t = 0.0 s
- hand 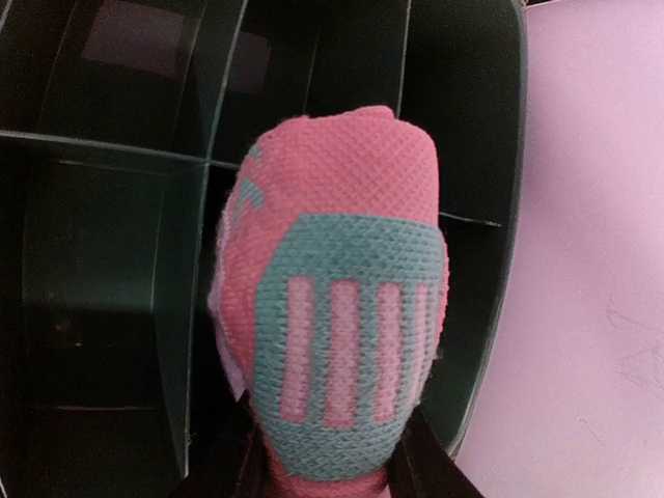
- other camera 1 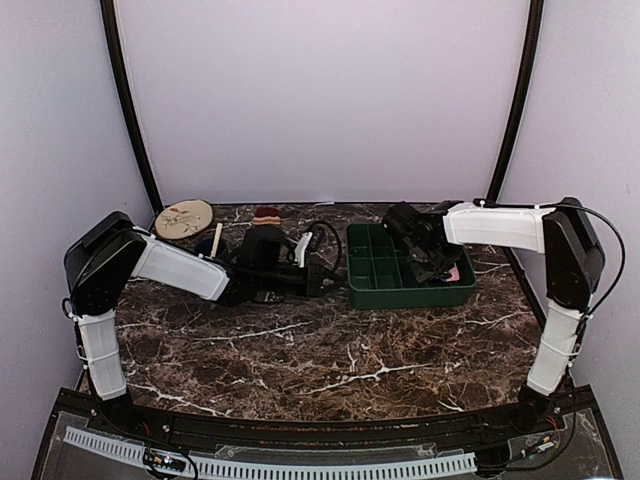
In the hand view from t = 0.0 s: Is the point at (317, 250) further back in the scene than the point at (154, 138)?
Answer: No
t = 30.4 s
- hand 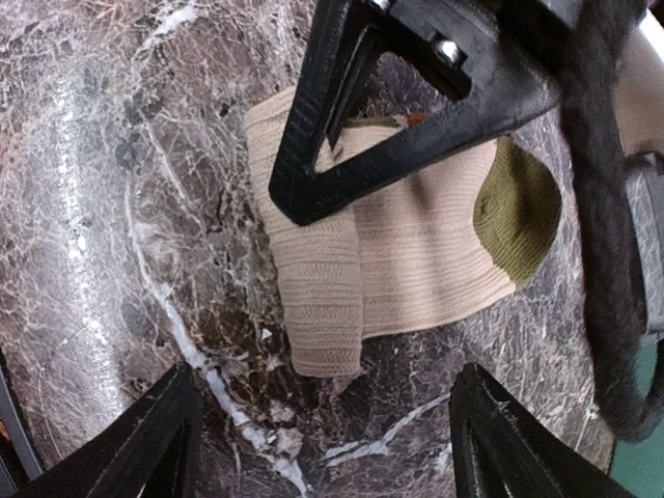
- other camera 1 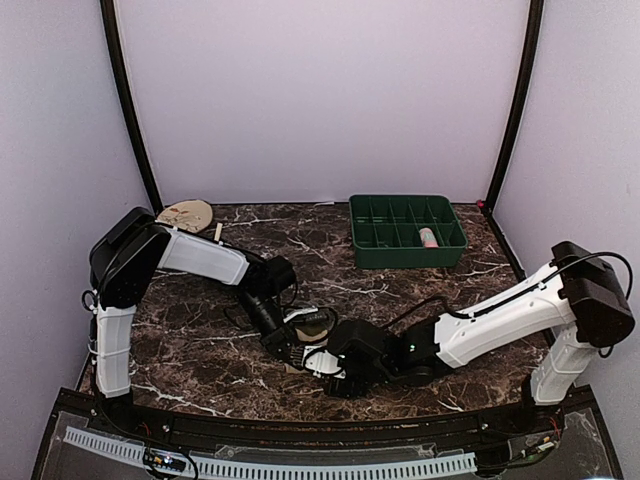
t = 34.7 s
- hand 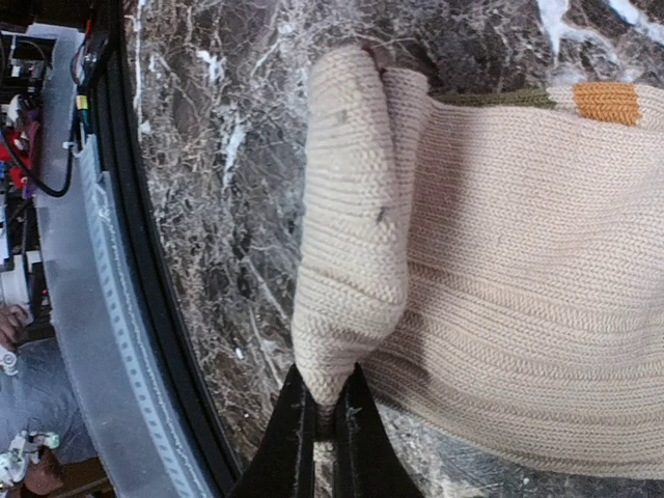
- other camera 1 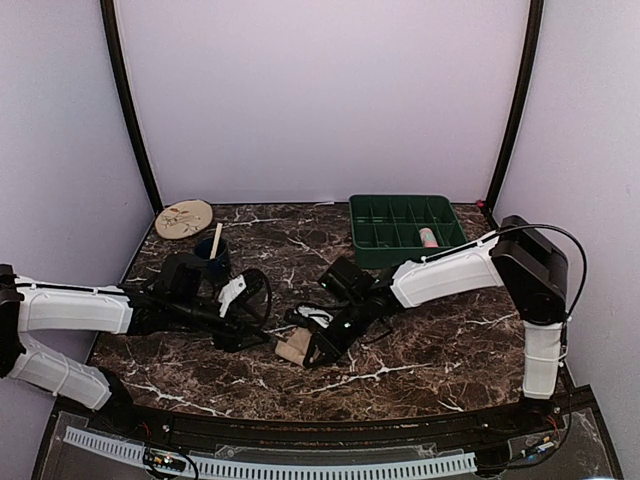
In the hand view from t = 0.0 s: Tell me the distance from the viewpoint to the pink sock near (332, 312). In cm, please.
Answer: Approximately 5.7 centimeters
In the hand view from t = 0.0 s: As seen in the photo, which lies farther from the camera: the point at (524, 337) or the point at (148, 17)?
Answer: The point at (524, 337)
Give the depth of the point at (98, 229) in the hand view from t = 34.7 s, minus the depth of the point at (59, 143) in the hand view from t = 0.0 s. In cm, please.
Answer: 18.7 centimeters
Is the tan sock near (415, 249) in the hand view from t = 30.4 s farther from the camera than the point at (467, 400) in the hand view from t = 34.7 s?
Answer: Yes
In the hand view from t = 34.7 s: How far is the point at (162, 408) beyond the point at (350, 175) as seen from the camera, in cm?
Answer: Approximately 14.9 centimeters
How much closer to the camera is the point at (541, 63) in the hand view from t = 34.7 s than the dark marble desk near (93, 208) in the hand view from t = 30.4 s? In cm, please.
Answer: 3.3 centimeters
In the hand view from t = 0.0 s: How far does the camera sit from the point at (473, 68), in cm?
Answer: Approximately 15.0 centimeters
